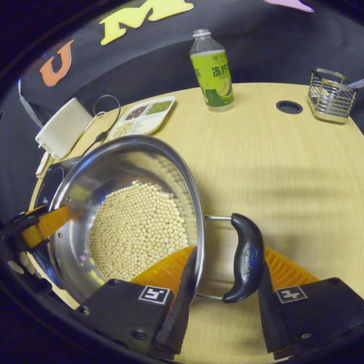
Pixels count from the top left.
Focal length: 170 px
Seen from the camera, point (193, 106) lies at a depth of 35 cm.
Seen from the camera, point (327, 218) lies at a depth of 13 cm.
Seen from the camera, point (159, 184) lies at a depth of 23 cm.
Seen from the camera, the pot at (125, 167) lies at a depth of 25 cm.
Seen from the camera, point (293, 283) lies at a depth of 6 cm.
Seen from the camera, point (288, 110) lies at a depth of 24 cm.
